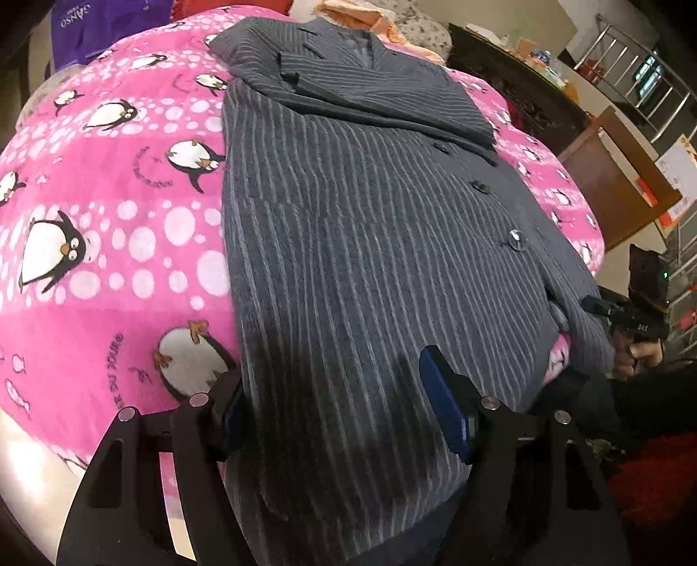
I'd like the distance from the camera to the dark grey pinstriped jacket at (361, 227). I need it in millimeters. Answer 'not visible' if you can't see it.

162 mm

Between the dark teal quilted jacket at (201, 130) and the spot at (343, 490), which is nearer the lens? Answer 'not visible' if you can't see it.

not visible

